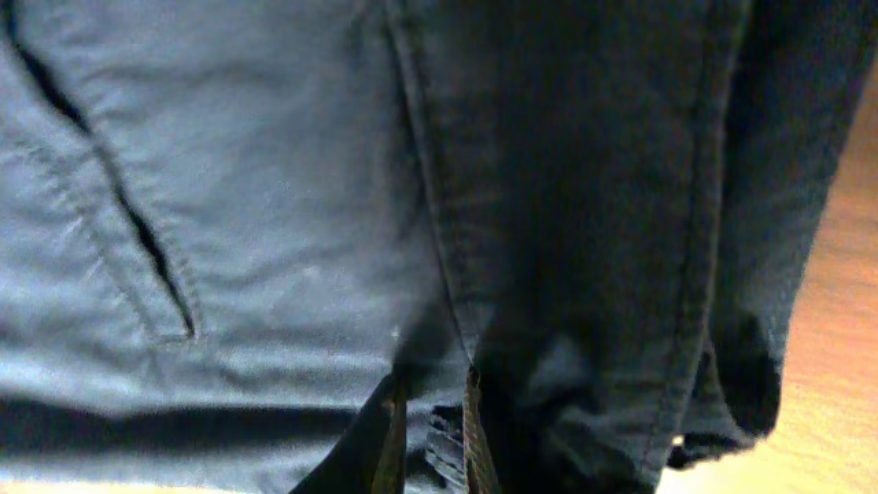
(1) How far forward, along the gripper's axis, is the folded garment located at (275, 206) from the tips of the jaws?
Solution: 0.023 m
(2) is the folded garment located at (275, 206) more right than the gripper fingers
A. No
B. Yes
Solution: A.
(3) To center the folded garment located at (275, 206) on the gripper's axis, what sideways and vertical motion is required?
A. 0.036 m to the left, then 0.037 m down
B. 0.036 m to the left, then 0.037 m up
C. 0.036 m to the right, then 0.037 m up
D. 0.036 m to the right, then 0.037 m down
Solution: B.
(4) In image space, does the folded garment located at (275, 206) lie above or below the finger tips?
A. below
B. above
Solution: B.
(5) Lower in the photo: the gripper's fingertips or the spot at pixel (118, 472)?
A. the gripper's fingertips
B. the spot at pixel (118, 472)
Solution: B.
